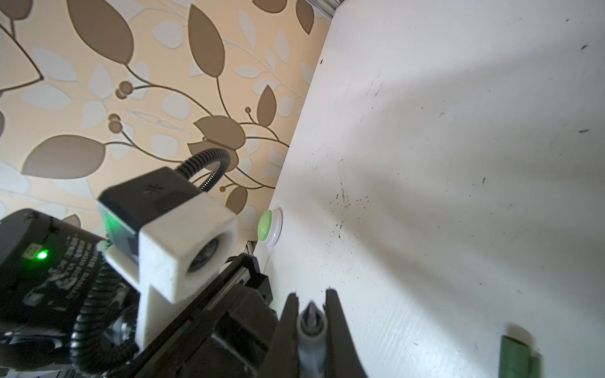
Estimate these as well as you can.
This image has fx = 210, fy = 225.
Prompt: What lateral offset separates the green cap seen at (265, 218) from the gripper's fingertips?
Response: left by 10.3 cm

Prompt: If we only count the gripper's forward direction, how far is the green cap seen at (265, 218) from the fingertips?
Response: 36.9 cm

